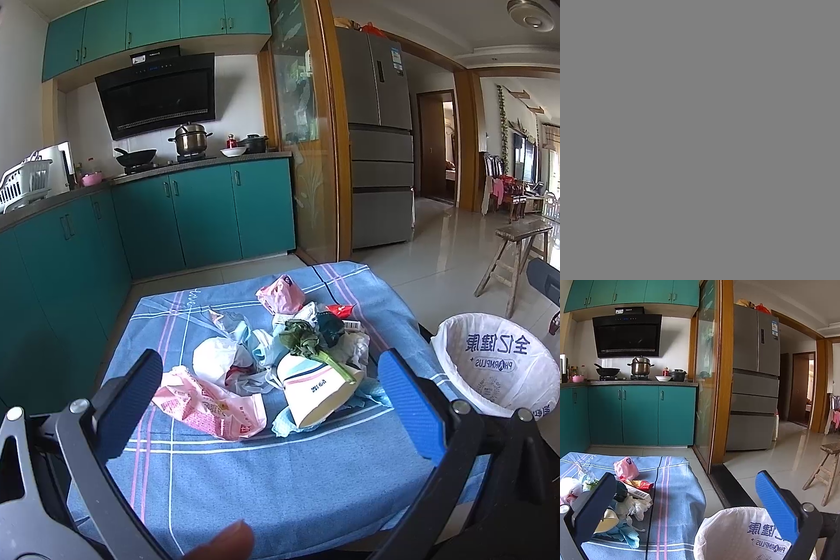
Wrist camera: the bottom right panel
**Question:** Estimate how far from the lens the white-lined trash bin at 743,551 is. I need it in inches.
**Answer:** Looks like 14.0in.

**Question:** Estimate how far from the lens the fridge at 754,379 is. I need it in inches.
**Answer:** Looks like 73.2in.

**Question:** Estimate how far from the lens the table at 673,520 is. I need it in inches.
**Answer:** Looks like 12.4in.

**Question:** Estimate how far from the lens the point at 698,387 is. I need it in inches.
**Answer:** Looks like 75.0in.

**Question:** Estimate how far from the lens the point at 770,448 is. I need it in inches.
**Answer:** Looks like 87.2in.

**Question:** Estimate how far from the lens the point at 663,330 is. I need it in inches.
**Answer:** Looks like 83.8in.

